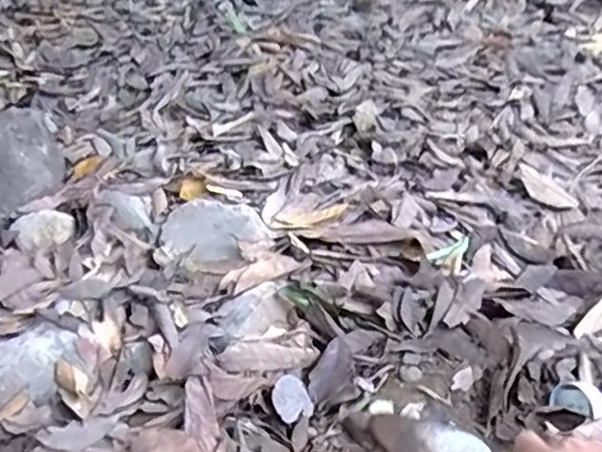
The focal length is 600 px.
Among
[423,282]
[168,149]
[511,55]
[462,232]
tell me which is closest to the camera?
[423,282]

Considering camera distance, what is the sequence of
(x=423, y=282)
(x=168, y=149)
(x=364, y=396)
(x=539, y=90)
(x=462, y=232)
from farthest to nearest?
1. (x=539, y=90)
2. (x=168, y=149)
3. (x=462, y=232)
4. (x=423, y=282)
5. (x=364, y=396)

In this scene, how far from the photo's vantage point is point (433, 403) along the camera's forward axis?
658 millimetres

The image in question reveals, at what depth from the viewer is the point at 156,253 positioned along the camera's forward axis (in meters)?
0.885

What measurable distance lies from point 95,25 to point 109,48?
0.129m

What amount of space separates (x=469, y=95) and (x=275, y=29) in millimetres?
511

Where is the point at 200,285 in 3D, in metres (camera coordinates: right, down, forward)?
(-0.135, 0.080, 0.804)

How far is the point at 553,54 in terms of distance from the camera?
4.387 feet

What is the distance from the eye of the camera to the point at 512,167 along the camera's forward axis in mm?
1025

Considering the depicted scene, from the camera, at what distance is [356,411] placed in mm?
667

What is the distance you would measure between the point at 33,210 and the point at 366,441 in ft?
2.108

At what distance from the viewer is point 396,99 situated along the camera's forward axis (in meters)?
1.213

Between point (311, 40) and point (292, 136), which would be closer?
point (292, 136)

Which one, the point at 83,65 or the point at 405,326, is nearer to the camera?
the point at 405,326

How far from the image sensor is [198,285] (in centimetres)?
80.3

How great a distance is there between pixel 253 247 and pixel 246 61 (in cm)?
63.7

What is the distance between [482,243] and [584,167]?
0.301m

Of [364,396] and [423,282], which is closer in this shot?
[364,396]

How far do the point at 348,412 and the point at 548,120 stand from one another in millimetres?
751

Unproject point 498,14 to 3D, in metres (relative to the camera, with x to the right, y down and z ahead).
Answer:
(0.504, -0.540, 1.529)

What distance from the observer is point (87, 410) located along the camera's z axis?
691mm

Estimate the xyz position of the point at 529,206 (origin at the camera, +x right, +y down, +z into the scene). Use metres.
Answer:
(0.365, -0.032, 0.958)

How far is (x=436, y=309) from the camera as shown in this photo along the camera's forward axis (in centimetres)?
74.5
